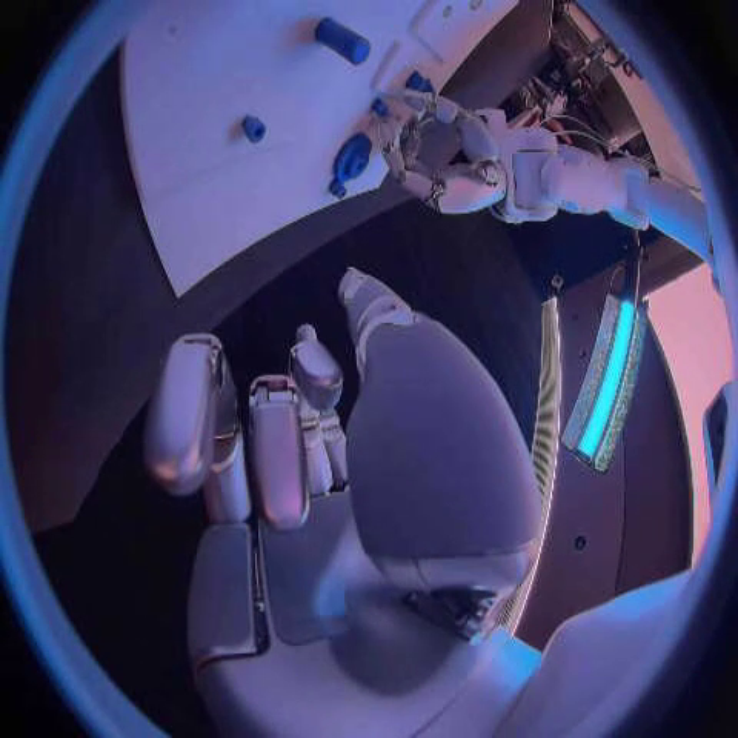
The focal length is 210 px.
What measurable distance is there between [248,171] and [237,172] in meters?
0.011

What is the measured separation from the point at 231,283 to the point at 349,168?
20.2 centimetres

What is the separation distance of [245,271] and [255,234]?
0.188ft

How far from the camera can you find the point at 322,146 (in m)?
0.176

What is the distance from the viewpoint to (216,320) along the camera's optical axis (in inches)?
10.67

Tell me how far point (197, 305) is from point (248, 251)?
0.085 meters

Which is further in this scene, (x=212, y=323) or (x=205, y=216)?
(x=212, y=323)

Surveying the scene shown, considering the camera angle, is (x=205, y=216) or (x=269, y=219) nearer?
(x=205, y=216)

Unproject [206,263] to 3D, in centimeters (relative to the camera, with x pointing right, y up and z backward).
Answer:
(-16.9, 8.8, -17.4)

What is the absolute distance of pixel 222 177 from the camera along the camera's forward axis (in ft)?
0.382

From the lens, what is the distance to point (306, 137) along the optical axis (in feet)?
0.492

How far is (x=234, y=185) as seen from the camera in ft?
0.436

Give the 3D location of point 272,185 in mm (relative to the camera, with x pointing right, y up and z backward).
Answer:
(-95, 150, -171)

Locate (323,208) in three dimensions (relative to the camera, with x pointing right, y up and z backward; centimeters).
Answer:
(-6.6, 20.5, -29.5)

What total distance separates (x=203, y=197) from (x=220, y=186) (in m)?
0.016

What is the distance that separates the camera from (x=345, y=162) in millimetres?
215

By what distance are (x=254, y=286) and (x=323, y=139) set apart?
21.5 cm

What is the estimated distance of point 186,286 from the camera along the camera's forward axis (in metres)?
0.168

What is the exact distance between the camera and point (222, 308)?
10.42 inches

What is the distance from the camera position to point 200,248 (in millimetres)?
151
